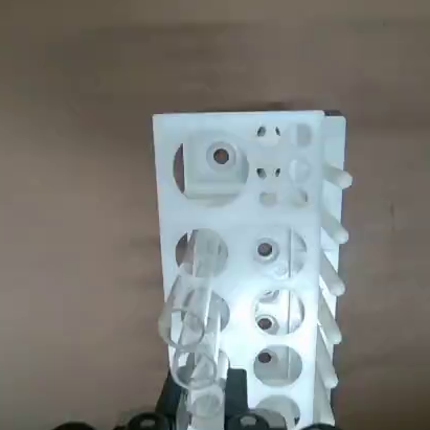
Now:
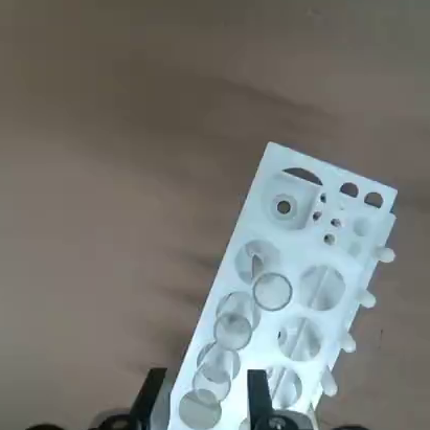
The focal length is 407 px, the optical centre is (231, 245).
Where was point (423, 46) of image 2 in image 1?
out of view
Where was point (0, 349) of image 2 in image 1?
out of view
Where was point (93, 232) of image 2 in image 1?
[47, 188]
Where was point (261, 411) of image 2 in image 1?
on the gripper
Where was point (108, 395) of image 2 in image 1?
[125, 352]
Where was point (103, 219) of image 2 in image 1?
[52, 170]
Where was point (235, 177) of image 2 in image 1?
[187, 76]
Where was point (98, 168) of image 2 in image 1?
[25, 112]
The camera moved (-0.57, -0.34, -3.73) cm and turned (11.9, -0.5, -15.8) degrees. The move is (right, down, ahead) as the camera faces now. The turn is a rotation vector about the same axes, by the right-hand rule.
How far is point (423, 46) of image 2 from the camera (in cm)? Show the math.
Match in image 1: out of view, so can't triangulate
Depth by eye ≈ 28.1 cm
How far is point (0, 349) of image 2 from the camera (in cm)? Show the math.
Match in image 1: out of view, so can't triangulate
Depth by eye ≈ 31.7 cm
